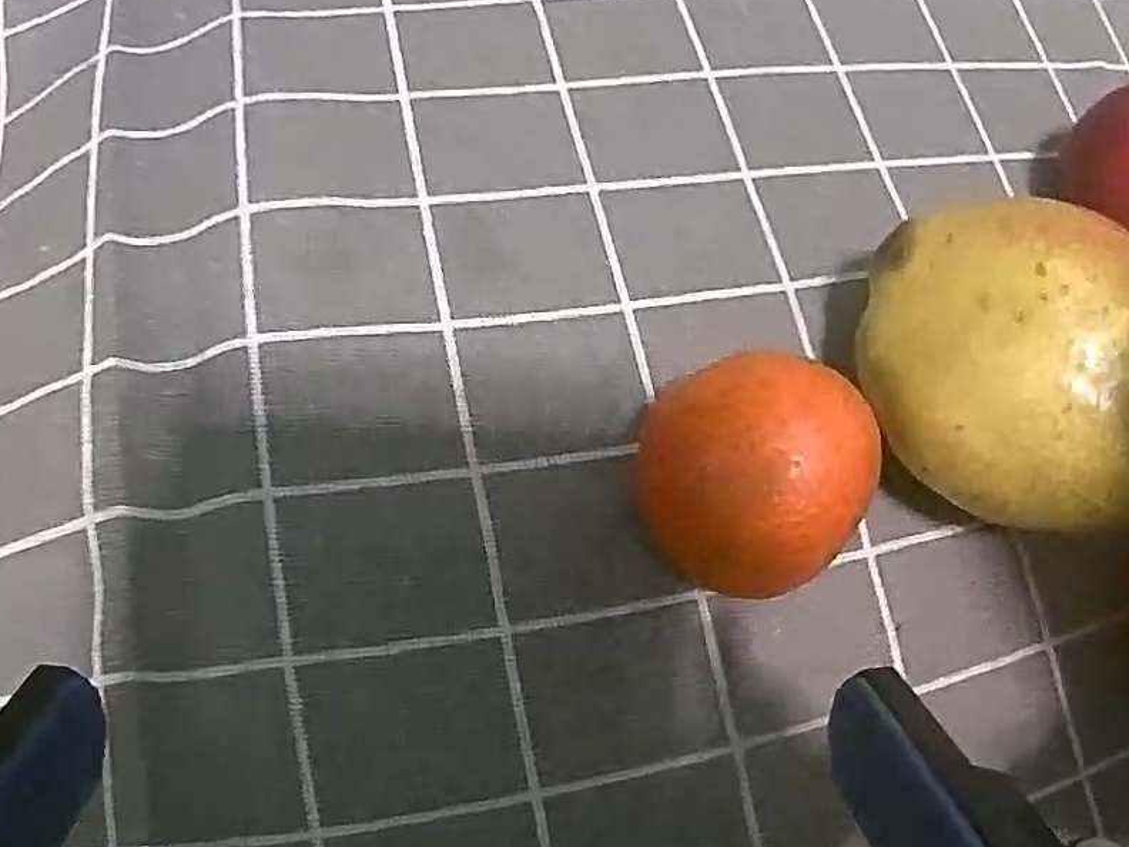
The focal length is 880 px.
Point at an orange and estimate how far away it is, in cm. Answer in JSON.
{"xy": [756, 469], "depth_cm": 14.0}
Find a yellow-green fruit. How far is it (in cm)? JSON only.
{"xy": [1034, 367], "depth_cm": 13.3}
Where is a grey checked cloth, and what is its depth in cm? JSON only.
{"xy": [250, 271], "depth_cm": 18.5}
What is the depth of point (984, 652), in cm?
16.5
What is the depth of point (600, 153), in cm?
20.8
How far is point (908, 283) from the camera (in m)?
0.157
